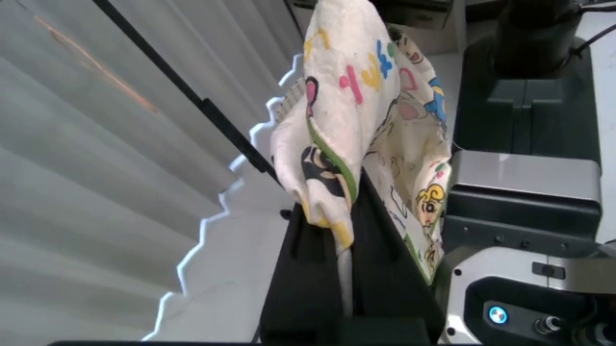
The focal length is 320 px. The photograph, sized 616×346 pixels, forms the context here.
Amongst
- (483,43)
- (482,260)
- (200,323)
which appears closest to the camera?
(482,260)

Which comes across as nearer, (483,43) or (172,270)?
(483,43)

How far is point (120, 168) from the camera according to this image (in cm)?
113.5

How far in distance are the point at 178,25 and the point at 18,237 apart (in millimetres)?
925

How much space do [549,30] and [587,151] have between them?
15.0cm

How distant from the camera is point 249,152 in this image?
2.815ft

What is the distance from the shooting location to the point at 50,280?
3.325 ft

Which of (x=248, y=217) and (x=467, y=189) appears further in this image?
(x=248, y=217)

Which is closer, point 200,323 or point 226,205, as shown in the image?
point 200,323

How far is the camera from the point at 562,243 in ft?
1.082

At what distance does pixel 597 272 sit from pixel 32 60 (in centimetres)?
129.4

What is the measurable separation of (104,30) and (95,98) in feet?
0.759

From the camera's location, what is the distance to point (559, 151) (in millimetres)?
355

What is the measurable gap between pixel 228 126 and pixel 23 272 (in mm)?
816

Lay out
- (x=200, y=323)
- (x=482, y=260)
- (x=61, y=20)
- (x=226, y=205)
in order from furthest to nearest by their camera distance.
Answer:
(x=226, y=205) > (x=200, y=323) > (x=61, y=20) > (x=482, y=260)

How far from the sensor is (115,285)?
1.190 m

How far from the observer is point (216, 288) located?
1319mm

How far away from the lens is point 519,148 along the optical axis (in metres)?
0.371

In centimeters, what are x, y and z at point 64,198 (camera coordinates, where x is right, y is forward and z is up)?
(-78.5, 100.8, -8.0)

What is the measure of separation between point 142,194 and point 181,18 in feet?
2.375

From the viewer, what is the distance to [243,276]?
1.296 m

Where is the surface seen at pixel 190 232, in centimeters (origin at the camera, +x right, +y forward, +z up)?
(-53.0, 142.6, -26.6)

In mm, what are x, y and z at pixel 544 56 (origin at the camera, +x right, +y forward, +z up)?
(299, 390, 148)
